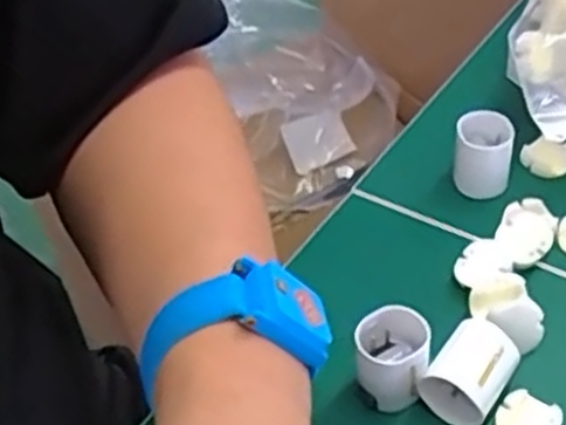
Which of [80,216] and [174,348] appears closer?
[174,348]

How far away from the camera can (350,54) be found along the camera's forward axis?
3.627ft

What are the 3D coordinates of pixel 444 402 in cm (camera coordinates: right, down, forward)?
(6.8, 8.0, 35.5)

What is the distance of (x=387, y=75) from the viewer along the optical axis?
1.054 m

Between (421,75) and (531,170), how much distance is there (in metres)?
0.588

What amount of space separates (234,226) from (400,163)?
18.1cm

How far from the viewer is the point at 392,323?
359 millimetres

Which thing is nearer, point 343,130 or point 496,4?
point 496,4

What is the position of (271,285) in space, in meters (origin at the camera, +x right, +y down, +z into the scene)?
(-0.004, 0.024, 0.285)

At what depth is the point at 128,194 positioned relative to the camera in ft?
1.091

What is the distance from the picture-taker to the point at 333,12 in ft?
3.613

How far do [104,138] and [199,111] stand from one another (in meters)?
0.039

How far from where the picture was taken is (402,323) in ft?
1.175

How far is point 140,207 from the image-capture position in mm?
328

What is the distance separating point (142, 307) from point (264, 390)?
0.253 ft

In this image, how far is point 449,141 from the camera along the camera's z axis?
468mm

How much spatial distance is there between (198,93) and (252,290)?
0.114m

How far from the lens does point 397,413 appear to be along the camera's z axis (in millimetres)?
361

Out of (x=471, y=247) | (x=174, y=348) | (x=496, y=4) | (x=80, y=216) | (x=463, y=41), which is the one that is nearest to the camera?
(x=174, y=348)

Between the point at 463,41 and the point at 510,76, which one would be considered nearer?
the point at 510,76

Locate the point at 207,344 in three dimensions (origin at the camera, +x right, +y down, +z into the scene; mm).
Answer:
(-24, 42, 273)

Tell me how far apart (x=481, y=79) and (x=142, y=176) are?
0.210 meters

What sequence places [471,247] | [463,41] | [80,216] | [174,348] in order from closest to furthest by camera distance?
[174,348], [80,216], [471,247], [463,41]
